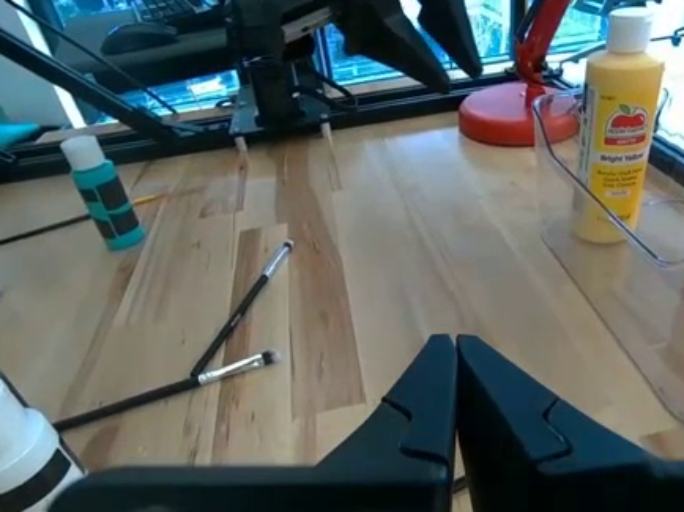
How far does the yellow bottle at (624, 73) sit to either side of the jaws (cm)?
Right 12.5 cm.
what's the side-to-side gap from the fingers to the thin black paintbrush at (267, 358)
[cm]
Left 10.5 cm.
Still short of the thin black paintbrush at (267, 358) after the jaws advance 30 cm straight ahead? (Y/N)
N.
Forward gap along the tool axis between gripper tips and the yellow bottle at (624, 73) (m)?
0.253 m.
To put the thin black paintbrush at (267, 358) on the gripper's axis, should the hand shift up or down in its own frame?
Down.
